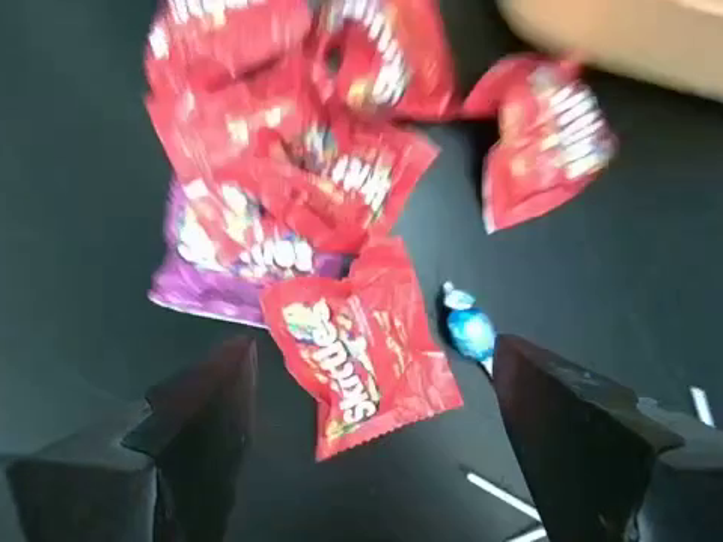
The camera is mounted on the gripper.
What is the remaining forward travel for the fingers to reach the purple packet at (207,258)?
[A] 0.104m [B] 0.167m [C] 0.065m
A

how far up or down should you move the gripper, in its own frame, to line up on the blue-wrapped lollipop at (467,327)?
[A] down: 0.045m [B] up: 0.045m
A

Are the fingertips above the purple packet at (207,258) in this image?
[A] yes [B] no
B

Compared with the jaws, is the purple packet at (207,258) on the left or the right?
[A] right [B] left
B

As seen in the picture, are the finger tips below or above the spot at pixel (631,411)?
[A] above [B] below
A

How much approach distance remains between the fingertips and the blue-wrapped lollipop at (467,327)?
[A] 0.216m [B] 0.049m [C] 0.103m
C

